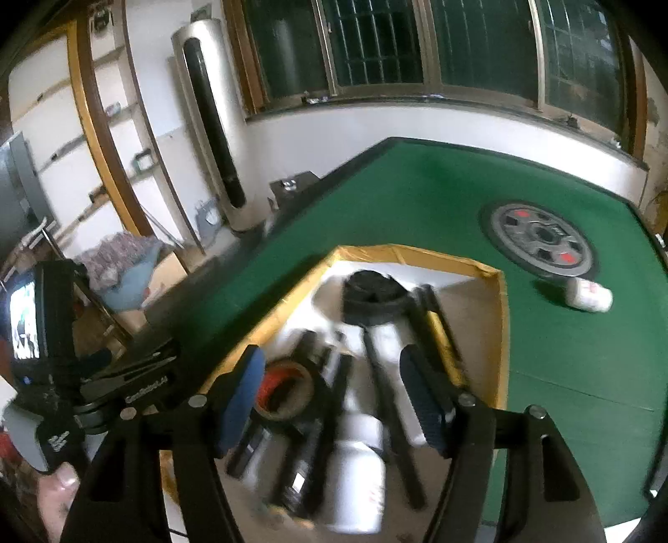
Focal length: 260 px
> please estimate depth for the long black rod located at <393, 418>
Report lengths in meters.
I'd say 0.177 meters.
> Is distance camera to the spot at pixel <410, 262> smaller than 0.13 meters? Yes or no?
no
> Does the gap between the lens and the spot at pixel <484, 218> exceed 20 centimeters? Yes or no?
yes
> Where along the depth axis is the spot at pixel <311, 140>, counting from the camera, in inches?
The camera is 61.2 inches from the spot at pixel <311, 140>.
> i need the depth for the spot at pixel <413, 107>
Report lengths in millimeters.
I'd say 1120 millimeters.
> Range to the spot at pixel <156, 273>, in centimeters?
About 124.5 centimeters.
